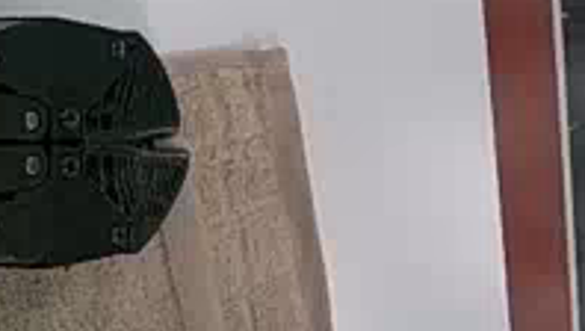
Input: Which of these two is further from the camera: point (285, 42), point (539, 93)? Answer in a sentence.
Output: Point (539, 93), it's more distant.
Input: Between point (131, 1) and point (580, 214), which is at greater depth? Answer in a sentence.
Output: Point (580, 214) lies farther out.
Input: So how far away from us is point (317, 36) in this picture? Use cm. Roughly is fine. Tell me briefly.
Output: About 29 centimeters from the camera.
Input: I want to know how far point (580, 214) is from point (574, 326). Use cm. Roughly is fine. Answer in a sentence.
Output: I get 55 centimeters.
